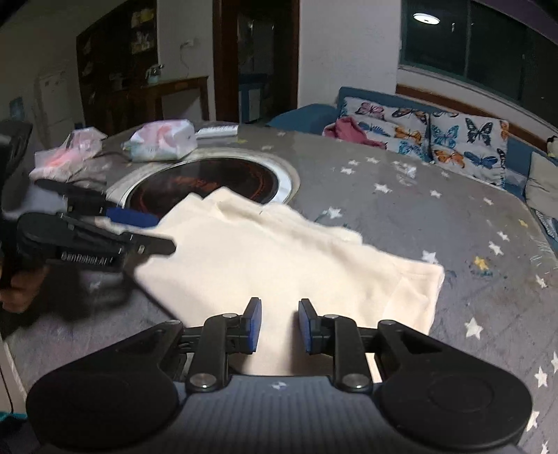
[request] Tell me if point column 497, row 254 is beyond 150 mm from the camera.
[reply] yes
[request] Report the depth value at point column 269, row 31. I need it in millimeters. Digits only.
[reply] 2932
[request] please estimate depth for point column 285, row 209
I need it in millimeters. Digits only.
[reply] 281
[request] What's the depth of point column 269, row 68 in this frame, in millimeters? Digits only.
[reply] 3306
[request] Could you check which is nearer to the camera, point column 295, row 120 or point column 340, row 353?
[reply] point column 340, row 353
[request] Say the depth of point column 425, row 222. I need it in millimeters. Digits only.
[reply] 300
